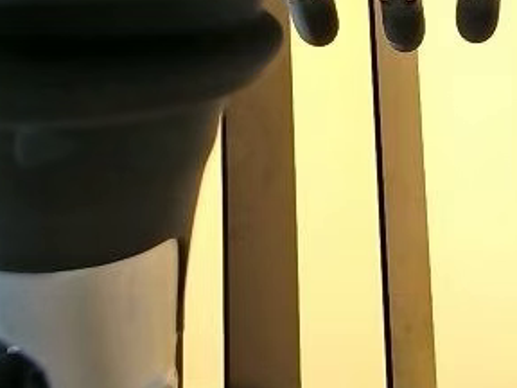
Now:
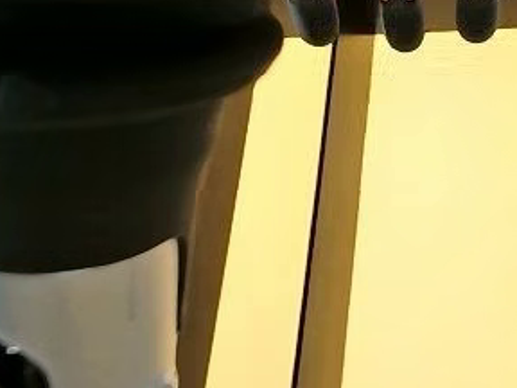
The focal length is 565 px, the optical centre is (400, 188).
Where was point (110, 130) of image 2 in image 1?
on the gripper
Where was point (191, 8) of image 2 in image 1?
on the gripper
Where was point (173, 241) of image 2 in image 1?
on the gripper
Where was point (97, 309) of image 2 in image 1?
on the gripper
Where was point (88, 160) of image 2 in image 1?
on the gripper
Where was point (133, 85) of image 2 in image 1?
on the gripper
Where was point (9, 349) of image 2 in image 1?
on the gripper
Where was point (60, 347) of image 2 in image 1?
on the gripper
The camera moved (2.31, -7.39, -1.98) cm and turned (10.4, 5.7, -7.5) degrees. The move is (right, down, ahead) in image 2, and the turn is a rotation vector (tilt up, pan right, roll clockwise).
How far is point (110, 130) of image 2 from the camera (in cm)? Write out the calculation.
Same point in image 1: it moves with the camera, so can't triangulate
Depth ≈ 4.7 cm
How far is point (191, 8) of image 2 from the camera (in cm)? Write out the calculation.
Same point in image 1: it moves with the camera, so can't triangulate
Depth ≈ 5.2 cm
